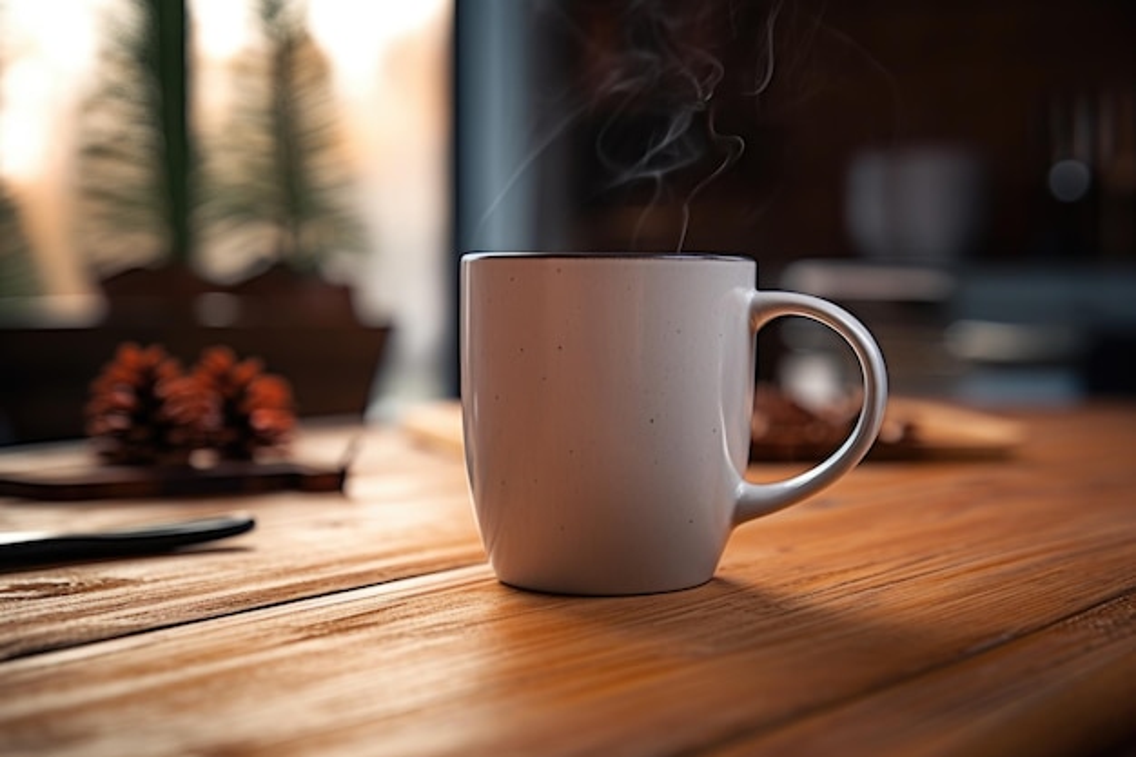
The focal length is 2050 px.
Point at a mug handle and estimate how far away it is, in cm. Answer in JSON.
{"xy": [864, 425], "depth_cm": 62.5}
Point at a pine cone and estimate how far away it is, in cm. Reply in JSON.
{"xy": [147, 409], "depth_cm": 88.5}
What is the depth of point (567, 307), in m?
0.611
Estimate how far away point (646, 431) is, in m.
0.613
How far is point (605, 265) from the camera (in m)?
0.608
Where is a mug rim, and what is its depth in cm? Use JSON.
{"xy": [607, 255], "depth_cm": 61.2}
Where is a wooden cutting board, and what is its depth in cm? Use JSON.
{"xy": [919, 414], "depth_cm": 108.4}
